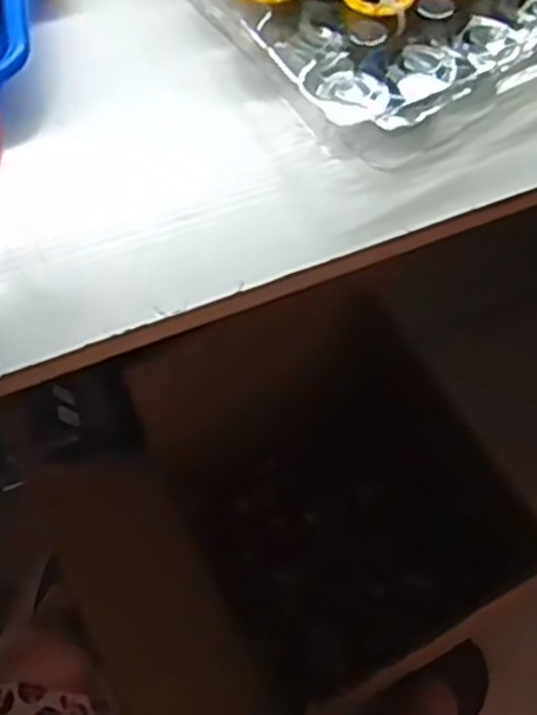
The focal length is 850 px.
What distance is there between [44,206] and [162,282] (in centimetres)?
8.3

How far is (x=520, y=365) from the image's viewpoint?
52.10 inches

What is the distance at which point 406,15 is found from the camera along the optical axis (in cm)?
48.7

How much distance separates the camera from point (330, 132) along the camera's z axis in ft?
1.615

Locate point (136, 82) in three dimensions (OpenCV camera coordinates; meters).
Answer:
(-0.076, -0.157, 0.506)

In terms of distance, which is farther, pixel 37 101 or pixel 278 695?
pixel 278 695

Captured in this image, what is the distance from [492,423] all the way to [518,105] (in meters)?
0.907

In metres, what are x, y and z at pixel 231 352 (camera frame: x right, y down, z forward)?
(-0.042, -0.004, 0.957)

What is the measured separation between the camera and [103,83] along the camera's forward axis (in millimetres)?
505

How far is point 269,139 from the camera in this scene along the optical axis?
49.0 cm

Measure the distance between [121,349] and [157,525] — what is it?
54.6cm

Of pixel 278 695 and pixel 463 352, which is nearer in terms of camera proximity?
pixel 278 695

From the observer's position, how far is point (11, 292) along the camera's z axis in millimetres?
429

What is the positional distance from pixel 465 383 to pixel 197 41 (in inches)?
37.28

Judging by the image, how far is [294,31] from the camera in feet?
1.668

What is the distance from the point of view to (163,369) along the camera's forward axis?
0.924 meters

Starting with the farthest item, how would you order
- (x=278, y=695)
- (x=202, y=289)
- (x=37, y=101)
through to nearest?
(x=278, y=695), (x=37, y=101), (x=202, y=289)

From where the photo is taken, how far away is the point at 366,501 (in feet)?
3.070

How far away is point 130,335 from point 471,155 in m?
0.217

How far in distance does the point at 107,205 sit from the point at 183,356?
0.473 metres

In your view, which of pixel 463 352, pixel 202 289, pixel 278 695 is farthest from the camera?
pixel 463 352

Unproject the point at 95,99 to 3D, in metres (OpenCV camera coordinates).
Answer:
(-0.099, -0.145, 0.500)
